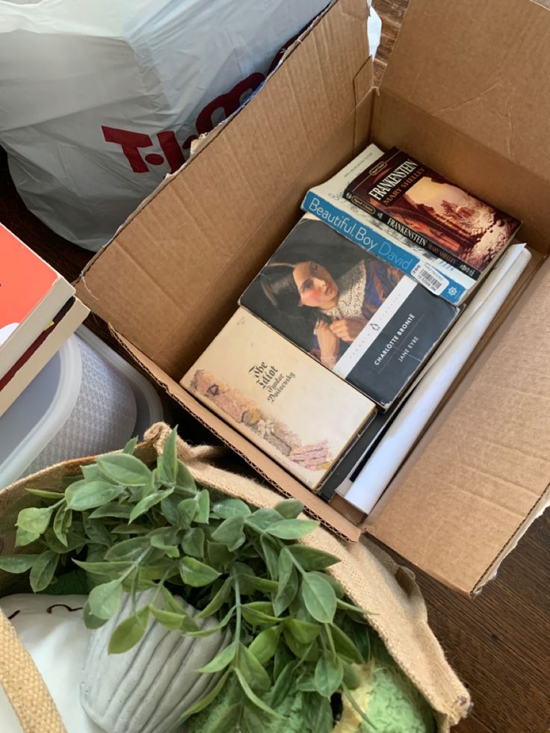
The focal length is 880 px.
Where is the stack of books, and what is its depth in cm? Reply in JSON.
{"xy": [360, 324], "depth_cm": 94.2}
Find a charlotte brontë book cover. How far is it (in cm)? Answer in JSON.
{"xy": [348, 309], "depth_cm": 94.9}
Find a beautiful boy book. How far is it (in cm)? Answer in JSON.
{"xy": [384, 234], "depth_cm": 96.4}
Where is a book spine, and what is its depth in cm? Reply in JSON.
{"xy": [384, 249], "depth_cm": 96.2}
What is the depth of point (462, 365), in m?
0.951
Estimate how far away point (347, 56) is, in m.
0.913
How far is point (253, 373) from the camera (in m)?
0.945
